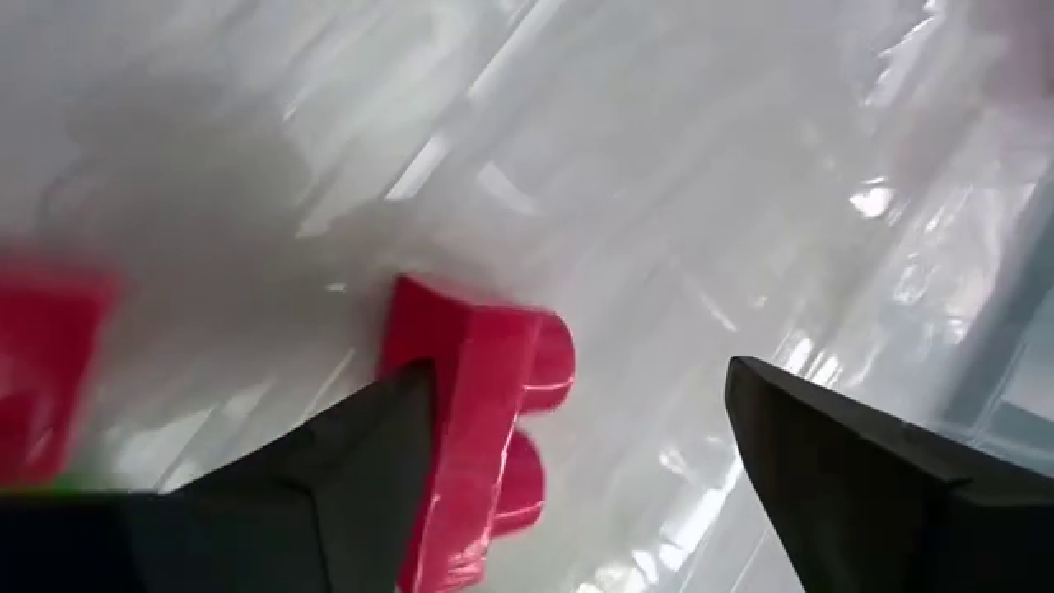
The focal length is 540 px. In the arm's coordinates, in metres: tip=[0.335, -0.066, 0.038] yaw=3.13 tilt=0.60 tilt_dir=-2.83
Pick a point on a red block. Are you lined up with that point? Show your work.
Red block: at (476, 410)
Spot straight below the gripper: (537, 369)
Error right in the image ≈ -0.018 m
Error up in the image ≈ -0.005 m
Image right, in the arm's axes = (cos(yaw), sin(yaw)) = (cos(3.13), sin(3.13)) = (-1.000, 0.012)
Image up, in the arm's axes = (-sin(yaw), cos(yaw)) = (-0.012, -1.000)
Move = error right × image right + error up × image up = -0.018 × (-1.000, 0.012) + (-0.005) × (-0.012, -1.000) = (0.018, 0.005) m
Target = tip + move = (0.335, -0.066) + (0.018, 0.005) = (0.353, -0.061) m
Length of the move = √(0.018² + 0.005²) = 0.019 m
Lined up (within 0.02 m)? 0.019 < 0.02, so yes
